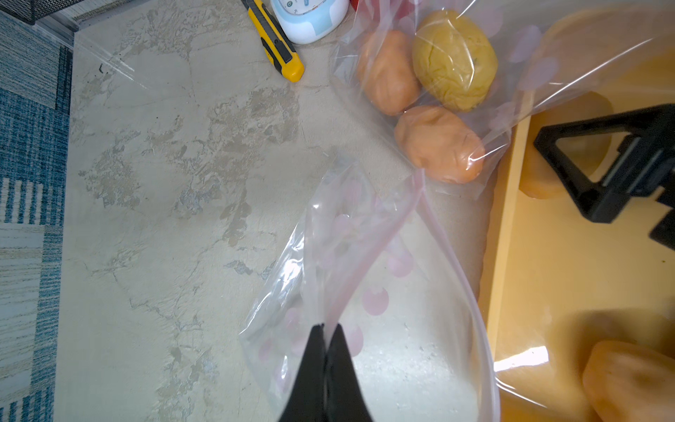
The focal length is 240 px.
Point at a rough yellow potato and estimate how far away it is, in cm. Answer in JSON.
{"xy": [453, 53], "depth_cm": 19.8}
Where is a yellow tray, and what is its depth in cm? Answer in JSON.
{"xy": [577, 282], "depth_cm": 23.0}
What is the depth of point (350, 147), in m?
0.299
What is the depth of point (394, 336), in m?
0.260
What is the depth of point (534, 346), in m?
0.230
